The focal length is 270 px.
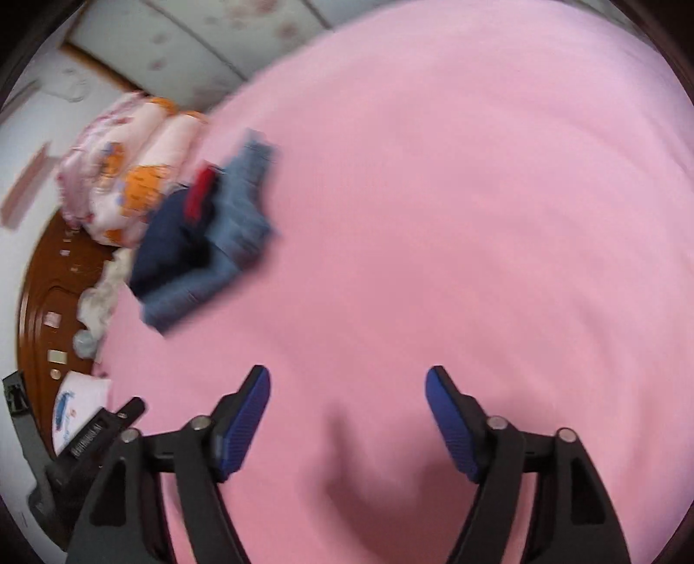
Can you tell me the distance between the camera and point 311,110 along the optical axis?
34.8 cm

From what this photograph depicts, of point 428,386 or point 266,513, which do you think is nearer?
point 428,386

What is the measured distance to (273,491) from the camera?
0.165 meters

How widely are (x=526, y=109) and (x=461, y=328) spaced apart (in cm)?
21.6

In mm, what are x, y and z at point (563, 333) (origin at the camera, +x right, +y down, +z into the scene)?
(117, 19, 109)

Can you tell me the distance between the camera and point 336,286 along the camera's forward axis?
19.9cm

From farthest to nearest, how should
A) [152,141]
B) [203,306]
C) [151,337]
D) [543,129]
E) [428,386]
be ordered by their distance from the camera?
1. [152,141]
2. [151,337]
3. [203,306]
4. [543,129]
5. [428,386]

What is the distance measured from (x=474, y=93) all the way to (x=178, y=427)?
0.517 m

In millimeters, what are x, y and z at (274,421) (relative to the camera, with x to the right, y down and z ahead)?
(-58, 97, 187)

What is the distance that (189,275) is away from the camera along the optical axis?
274 mm

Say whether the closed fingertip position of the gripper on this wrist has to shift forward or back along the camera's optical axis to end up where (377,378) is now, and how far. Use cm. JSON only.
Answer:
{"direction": "forward", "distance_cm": 3.0}

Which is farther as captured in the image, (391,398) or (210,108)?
(210,108)

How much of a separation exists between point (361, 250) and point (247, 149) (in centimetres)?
24.0

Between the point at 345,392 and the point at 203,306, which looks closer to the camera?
the point at 345,392

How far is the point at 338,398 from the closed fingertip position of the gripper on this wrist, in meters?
0.049

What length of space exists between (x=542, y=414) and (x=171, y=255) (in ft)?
1.188

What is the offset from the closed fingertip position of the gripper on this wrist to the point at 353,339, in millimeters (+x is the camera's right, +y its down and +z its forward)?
(2, -9, 48)

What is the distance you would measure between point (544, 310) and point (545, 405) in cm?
5.2

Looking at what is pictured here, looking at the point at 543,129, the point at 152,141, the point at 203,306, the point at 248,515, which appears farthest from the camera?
the point at 152,141

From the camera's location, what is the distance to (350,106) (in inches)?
11.37

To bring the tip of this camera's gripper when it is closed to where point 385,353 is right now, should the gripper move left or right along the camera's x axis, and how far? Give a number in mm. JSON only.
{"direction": "right", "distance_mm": 22}

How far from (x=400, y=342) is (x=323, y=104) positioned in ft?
1.251

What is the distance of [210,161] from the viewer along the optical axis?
1.878 ft

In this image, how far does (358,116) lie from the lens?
0.883ft

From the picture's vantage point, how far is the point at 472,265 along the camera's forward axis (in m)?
0.150

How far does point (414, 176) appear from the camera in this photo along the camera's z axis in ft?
0.640

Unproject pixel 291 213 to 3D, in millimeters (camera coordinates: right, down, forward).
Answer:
(-59, -87, 259)
